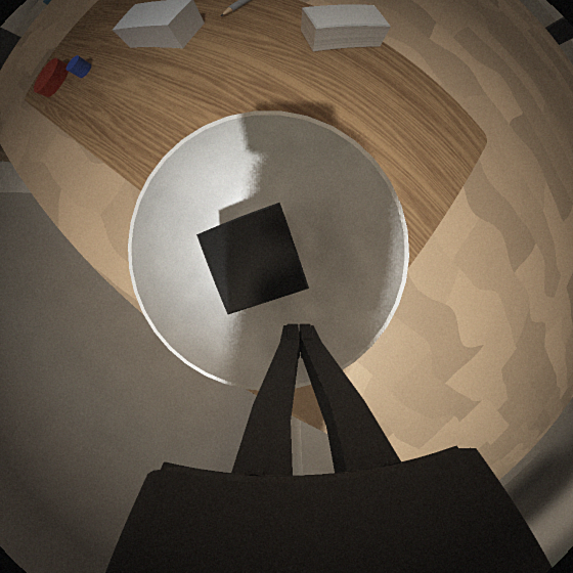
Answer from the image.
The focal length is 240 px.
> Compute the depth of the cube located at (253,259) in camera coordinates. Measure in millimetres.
It's roughly 133 millimetres from the lens.
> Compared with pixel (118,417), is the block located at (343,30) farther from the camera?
Nope
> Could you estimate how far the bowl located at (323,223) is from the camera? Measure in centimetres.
About 17.6 centimetres.
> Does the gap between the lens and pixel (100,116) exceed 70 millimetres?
Yep
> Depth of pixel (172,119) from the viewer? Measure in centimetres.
I'd say 15.9 centimetres.
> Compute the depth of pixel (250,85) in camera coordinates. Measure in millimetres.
The depth is 153 millimetres.
